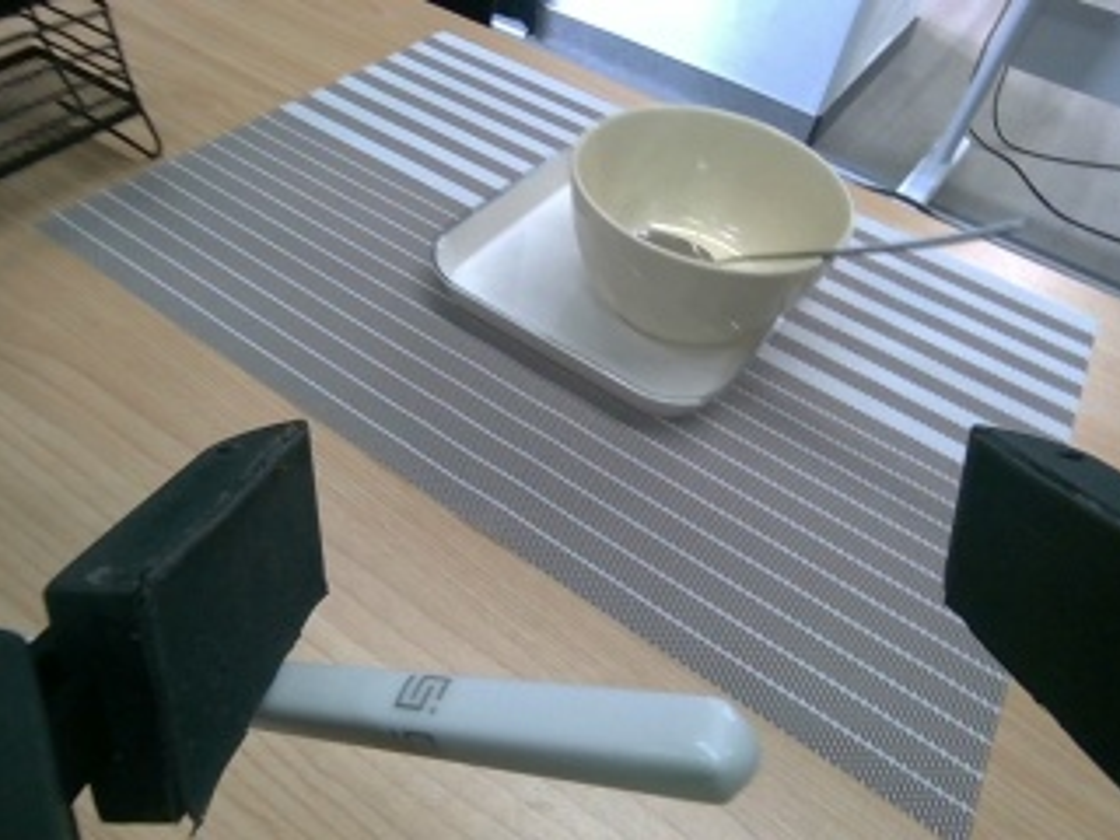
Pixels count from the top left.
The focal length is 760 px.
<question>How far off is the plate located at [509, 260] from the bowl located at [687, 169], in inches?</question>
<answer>3.8 inches</answer>
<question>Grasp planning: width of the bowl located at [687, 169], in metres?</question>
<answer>0.116 metres</answer>
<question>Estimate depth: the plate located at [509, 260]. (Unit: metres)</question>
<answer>0.372 metres</answer>
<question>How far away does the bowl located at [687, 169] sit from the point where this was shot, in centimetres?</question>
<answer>36.7 centimetres</answer>
